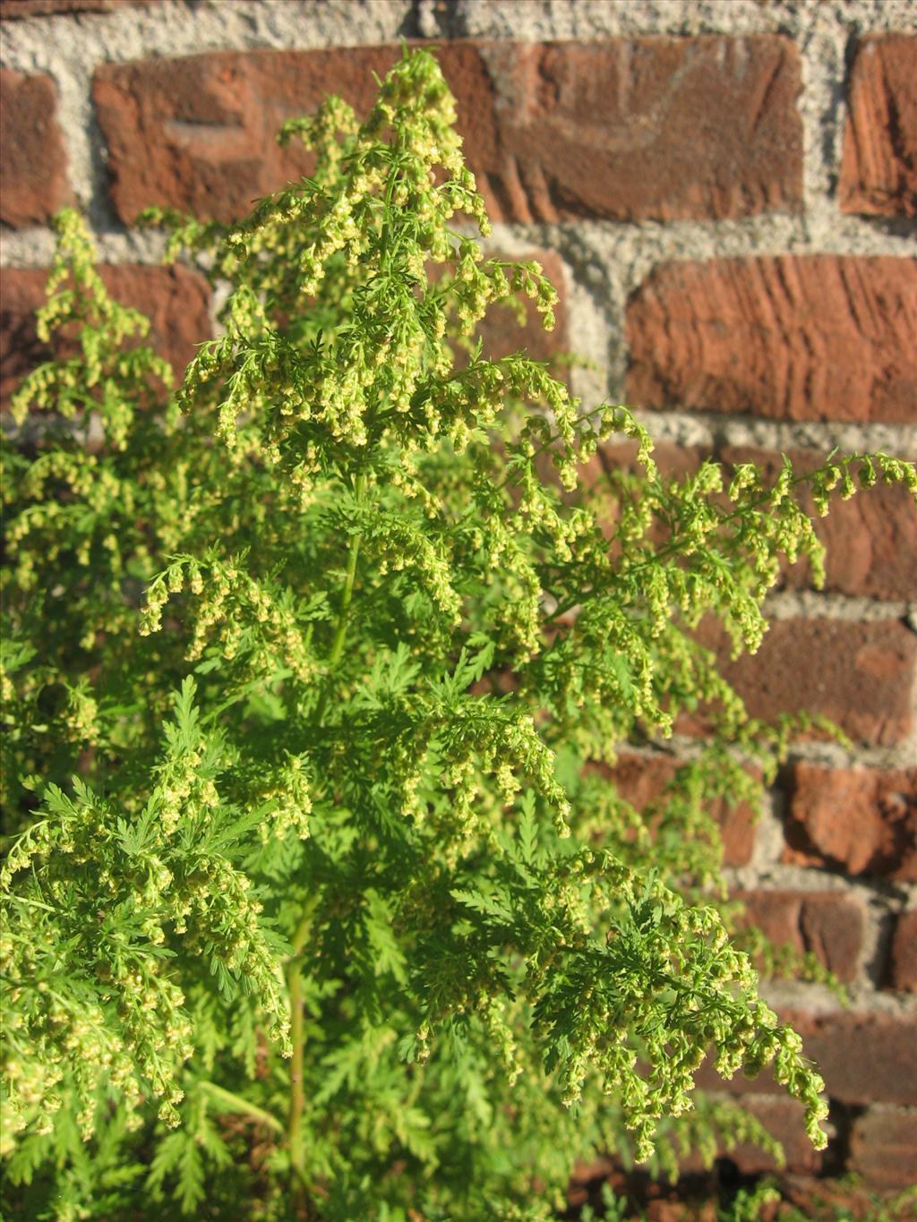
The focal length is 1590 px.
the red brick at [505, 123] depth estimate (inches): 20.2
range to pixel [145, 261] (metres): 0.540
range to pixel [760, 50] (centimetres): 49.7
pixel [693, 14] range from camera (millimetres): 499
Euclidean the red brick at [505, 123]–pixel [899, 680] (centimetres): 23.1
